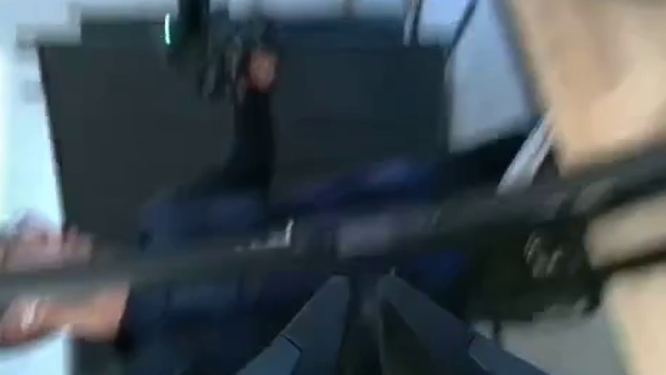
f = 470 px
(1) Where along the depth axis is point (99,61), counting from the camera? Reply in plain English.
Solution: Roughly 141 cm from the viewpoint.
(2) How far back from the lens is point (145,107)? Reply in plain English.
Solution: It's about 140 cm away.
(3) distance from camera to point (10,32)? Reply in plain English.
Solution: It's 301 cm away.
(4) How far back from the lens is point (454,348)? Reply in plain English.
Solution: Maybe 7 cm.
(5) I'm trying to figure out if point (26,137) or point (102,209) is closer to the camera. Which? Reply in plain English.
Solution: I'd say point (102,209).
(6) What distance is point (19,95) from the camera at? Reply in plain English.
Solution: 295 cm, roughly.
